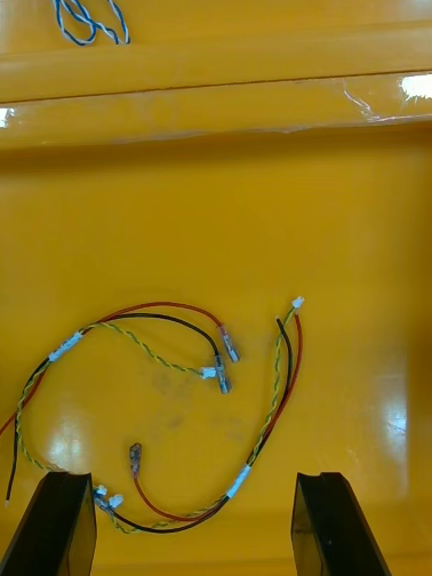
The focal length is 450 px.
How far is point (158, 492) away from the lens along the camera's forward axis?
0.282 m

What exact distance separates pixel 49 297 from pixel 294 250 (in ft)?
0.432

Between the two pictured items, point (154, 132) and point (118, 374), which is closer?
point (154, 132)

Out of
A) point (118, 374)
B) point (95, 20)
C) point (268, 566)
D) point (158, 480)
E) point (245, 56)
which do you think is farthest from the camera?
point (268, 566)

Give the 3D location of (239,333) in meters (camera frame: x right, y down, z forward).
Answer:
(0.013, 0.024, 0.248)

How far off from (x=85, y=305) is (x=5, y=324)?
4.6 centimetres

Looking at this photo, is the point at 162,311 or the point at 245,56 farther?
the point at 162,311

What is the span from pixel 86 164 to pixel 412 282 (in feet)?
0.587

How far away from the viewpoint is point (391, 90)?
5.94 inches

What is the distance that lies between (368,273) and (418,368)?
66 mm

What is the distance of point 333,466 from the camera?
28.1 cm

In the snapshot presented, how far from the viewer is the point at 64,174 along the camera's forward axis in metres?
0.217

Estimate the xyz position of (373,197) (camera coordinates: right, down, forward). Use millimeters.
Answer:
(78, -46, 227)

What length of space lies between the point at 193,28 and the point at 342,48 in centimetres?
8.4

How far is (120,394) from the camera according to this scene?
259 millimetres

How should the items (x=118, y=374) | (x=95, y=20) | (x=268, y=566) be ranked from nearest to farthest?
(x=95, y=20)
(x=118, y=374)
(x=268, y=566)

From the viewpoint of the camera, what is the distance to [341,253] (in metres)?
0.236

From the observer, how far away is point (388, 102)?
15.2cm

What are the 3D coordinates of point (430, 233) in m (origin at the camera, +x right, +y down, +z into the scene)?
(0.110, -0.028, 0.234)

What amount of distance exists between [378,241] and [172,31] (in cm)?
14.4

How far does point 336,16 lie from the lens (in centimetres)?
19.9

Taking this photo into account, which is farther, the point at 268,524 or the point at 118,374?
the point at 268,524

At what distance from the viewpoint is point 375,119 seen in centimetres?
15.4
